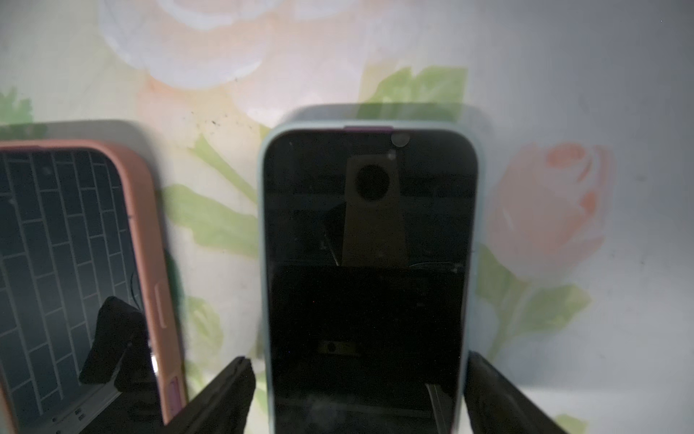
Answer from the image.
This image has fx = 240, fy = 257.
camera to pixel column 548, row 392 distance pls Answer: From where the picture was taken, pixel column 548, row 392 is about 4.0 in away.
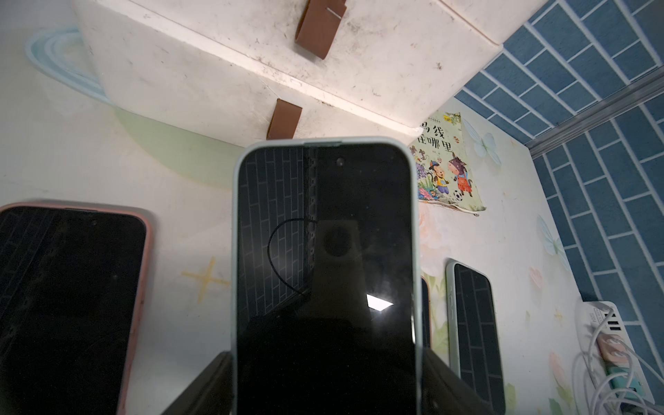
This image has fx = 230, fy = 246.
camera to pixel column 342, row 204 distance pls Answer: From where the picture was taken, pixel column 342, row 204 is about 3.5 in away.
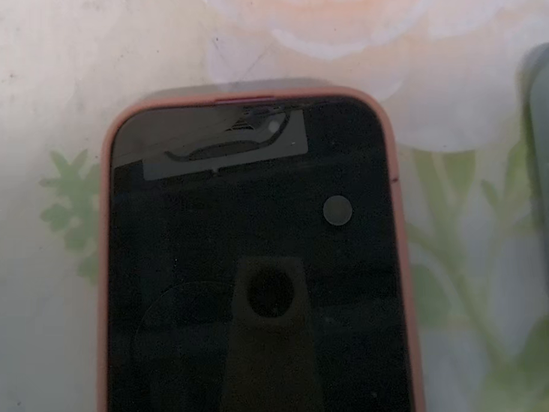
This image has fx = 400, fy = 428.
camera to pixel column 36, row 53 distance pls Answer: From where the picture was taken, pixel column 36, row 53 is about 4.4 in away.
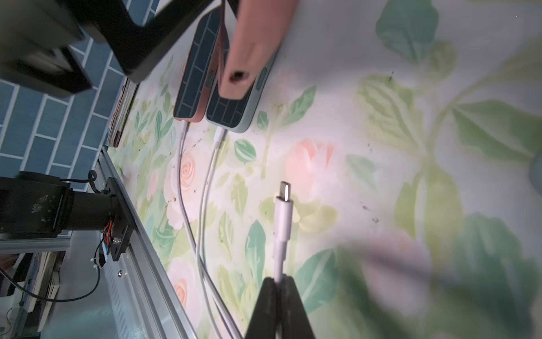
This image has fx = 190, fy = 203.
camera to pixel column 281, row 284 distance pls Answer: From where the picture was taken, pixel column 281, row 284 is about 3.4 in away.
